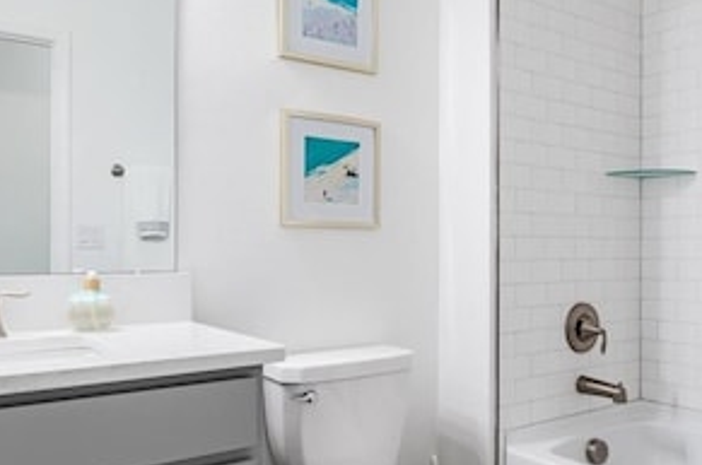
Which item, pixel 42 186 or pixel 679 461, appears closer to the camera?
pixel 42 186

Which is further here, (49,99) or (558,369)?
(558,369)

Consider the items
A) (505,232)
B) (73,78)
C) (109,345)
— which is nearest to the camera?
(109,345)

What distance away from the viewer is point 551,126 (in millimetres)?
2363

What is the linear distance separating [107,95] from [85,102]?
54mm

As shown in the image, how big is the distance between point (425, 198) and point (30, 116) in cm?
119

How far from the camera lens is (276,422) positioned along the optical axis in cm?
183

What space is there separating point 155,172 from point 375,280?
750mm

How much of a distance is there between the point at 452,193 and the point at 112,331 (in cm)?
115

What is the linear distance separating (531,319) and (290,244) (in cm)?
83

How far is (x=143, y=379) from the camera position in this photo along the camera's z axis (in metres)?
1.28

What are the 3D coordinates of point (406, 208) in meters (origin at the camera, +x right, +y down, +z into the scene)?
(0.19, -0.08, 2.30)

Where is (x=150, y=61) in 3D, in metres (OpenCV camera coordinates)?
(-0.50, -0.43, 1.85)

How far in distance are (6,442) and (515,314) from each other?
1.52m

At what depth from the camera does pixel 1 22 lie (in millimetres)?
1708

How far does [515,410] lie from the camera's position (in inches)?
87.3

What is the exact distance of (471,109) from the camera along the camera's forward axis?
2273 millimetres

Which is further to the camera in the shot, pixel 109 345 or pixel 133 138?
pixel 133 138

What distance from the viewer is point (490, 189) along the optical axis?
86.3 inches

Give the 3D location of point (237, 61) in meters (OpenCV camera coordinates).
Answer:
(-0.31, -0.47, 1.99)

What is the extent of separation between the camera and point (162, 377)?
1.29 m

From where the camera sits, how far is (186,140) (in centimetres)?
191

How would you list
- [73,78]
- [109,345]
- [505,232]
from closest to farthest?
[109,345] < [73,78] < [505,232]
